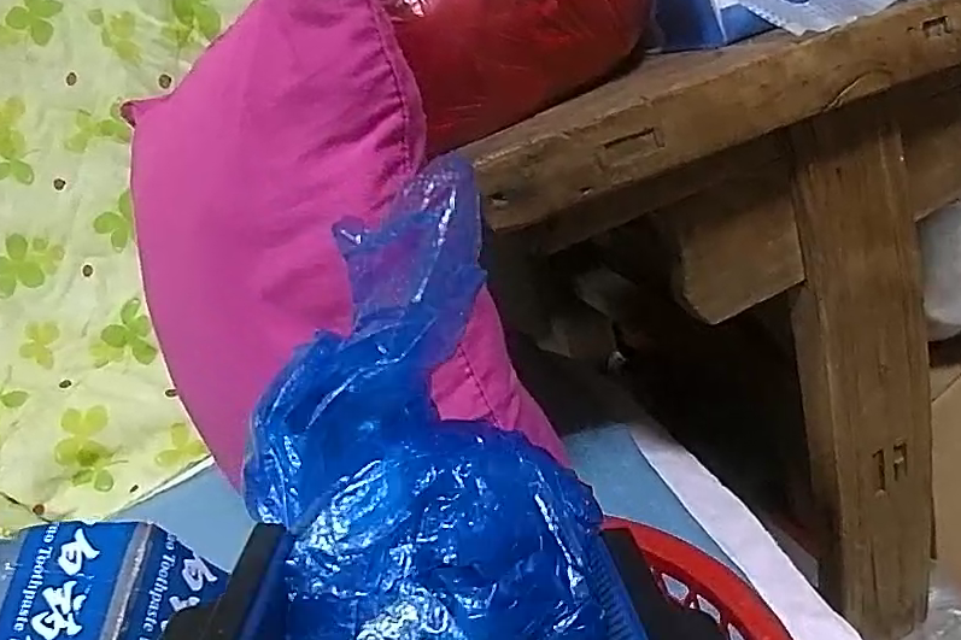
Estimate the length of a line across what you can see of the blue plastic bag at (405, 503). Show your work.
Real span ≈ 5.2 cm
Endpoints: (279, 523), (576, 477)
Span in pixels = sqrt((576 - 279)^2 + (523 - 477)^2) = 301 px
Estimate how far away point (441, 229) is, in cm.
14.4
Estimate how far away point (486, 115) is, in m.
0.370
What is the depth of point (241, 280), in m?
0.332
